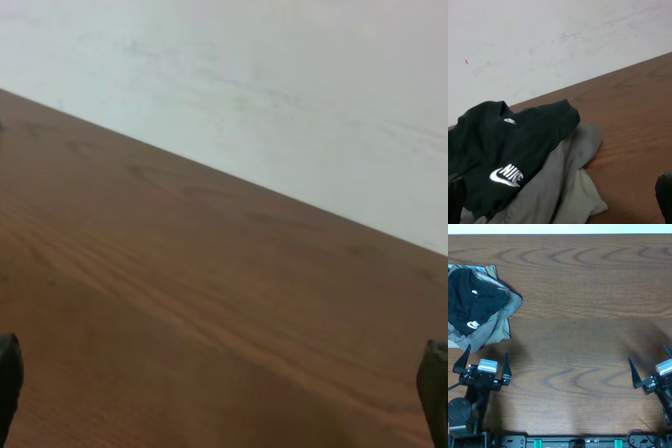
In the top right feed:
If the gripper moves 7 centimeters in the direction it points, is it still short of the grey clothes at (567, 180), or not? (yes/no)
yes
